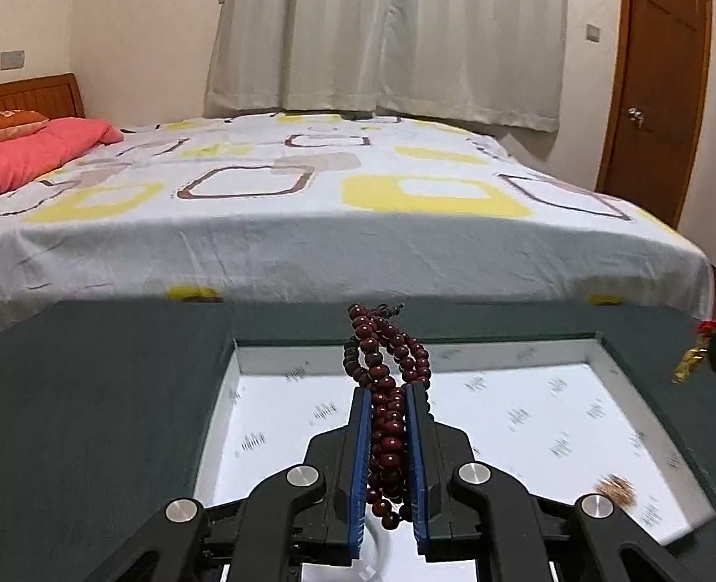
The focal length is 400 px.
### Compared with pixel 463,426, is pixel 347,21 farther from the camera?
yes

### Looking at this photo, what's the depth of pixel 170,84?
approx. 161 cm

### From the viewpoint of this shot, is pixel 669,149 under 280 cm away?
yes

